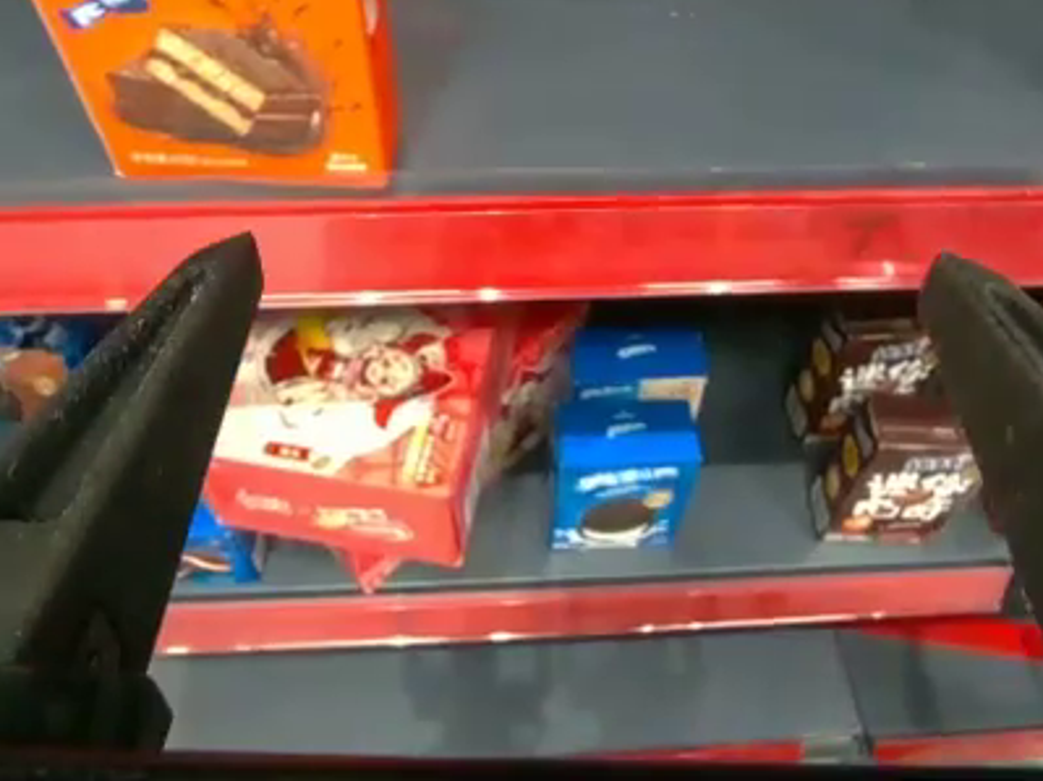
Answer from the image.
- the blue box located at x=623, y=442 camera distance: 57.5cm
